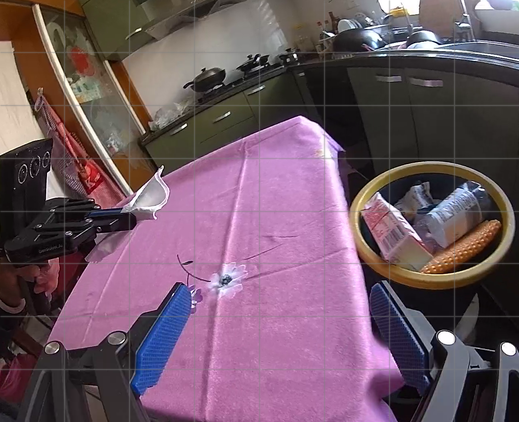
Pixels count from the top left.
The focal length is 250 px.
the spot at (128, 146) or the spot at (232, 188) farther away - The spot at (128, 146)
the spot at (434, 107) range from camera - 54.3 centimeters
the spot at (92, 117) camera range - 127.0 centimeters
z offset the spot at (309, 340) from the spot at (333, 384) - 3.7 centimeters
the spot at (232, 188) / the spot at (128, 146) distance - 153.8 centimeters
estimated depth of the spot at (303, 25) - 190.9 centimeters
